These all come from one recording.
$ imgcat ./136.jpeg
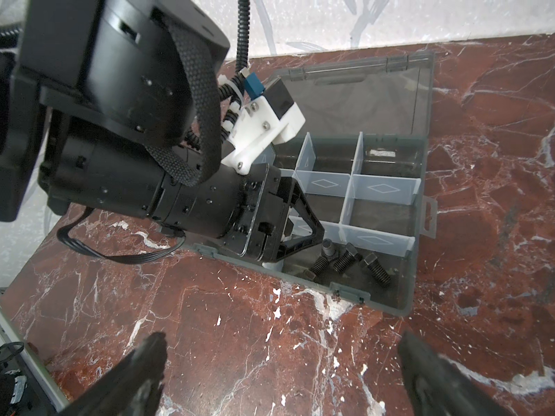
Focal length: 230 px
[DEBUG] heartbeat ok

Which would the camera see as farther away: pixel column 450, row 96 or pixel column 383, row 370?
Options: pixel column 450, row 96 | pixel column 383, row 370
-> pixel column 450, row 96
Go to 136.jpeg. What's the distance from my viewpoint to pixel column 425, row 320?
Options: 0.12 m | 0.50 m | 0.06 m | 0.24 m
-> 0.24 m
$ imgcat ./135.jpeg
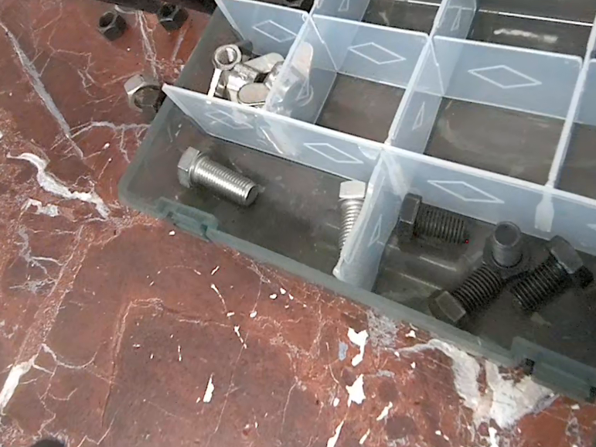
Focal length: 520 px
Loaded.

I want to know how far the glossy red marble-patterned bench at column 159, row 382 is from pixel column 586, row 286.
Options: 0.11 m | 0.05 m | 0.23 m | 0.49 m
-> 0.23 m
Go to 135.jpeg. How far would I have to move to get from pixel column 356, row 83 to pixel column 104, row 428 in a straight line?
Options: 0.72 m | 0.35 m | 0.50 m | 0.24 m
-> 0.24 m
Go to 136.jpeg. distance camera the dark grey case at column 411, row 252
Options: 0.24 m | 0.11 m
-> 0.24 m
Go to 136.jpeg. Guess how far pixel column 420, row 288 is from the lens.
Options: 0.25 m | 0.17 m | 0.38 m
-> 0.25 m
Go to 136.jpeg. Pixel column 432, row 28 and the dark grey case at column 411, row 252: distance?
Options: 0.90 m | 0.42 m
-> 0.42 m
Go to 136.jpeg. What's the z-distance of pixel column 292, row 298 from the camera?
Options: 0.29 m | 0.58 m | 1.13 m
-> 0.29 m
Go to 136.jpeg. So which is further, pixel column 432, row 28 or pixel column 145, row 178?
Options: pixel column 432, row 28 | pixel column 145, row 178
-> pixel column 432, row 28
